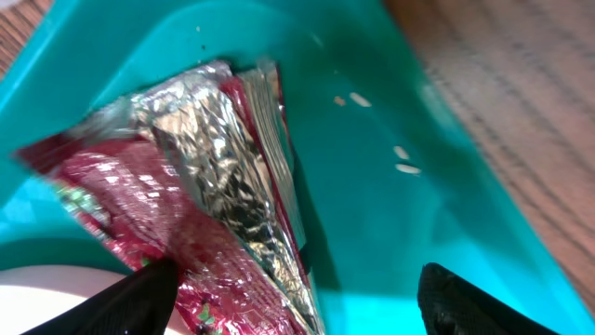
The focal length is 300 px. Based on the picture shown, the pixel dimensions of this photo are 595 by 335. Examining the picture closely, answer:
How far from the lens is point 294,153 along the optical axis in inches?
3.72

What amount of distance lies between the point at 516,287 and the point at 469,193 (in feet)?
0.151

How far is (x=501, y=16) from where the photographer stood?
7.8 cm

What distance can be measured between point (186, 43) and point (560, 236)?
0.136 metres

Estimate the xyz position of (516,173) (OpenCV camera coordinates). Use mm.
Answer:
(69, 2, 95)

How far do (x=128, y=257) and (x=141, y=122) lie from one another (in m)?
0.040

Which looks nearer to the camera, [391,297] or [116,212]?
[116,212]

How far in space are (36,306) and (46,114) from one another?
0.085 metres

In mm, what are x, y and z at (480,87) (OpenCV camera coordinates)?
(52, -23, 85)

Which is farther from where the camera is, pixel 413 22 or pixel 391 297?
pixel 391 297

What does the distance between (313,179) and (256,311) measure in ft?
0.150

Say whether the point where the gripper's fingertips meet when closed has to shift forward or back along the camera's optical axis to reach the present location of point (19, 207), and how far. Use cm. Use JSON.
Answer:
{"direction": "forward", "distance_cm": 1.9}

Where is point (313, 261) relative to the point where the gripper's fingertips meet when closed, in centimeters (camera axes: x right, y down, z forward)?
(0.7, 0.1, 1.7)

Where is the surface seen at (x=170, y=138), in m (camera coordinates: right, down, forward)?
(-0.032, -0.007, 0.074)

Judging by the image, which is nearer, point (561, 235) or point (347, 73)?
point (347, 73)

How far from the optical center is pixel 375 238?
0.106m

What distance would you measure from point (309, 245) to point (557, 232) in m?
0.085

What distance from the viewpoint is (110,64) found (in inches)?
3.38

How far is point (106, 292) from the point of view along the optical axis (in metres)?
0.069

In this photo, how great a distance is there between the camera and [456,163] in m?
0.087

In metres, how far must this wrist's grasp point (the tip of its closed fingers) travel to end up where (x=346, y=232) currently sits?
0.024

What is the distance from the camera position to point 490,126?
89 mm

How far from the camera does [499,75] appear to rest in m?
0.083

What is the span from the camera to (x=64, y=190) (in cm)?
7.3

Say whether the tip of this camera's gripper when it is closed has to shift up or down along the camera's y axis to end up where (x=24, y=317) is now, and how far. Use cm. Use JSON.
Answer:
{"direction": "down", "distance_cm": 3.0}
